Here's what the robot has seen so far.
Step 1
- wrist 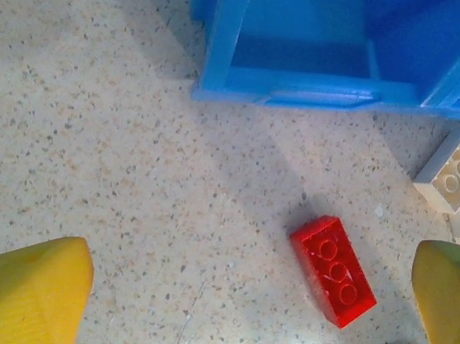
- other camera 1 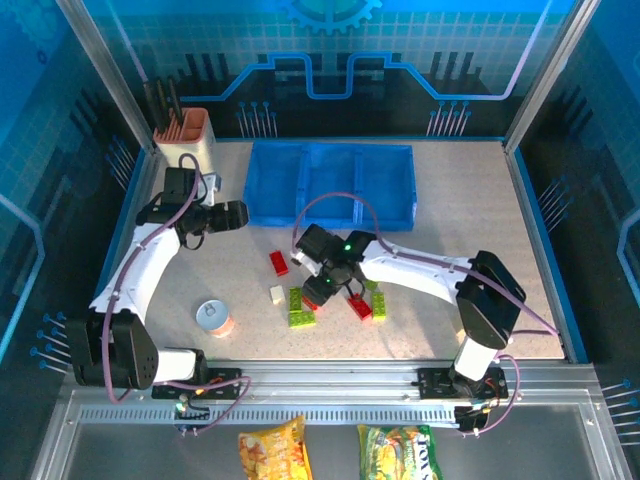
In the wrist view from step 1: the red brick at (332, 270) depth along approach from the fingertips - 11.4 centimetres
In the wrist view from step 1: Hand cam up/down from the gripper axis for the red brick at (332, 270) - down
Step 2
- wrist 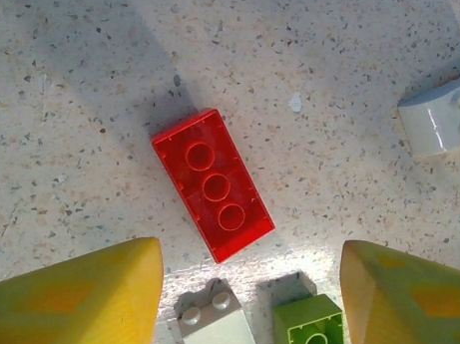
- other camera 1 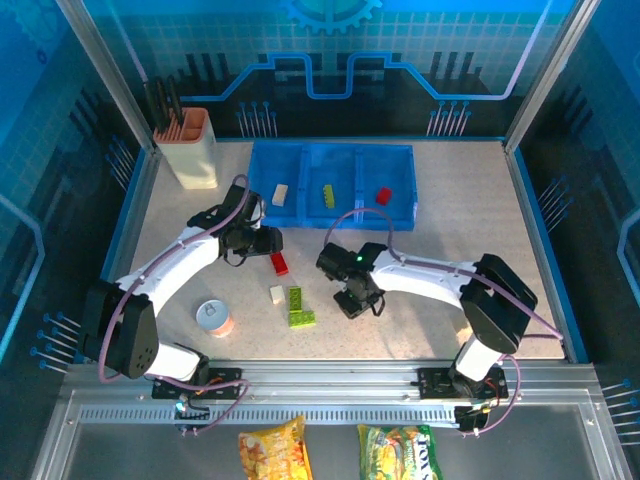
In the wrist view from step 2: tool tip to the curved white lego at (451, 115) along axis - 12.5 centimetres
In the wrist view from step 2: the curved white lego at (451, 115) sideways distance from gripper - right: 11.0 centimetres
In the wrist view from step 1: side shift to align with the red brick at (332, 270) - right: 5.4 centimetres
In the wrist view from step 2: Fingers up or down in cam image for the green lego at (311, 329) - down
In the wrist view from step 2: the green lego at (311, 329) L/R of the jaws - right
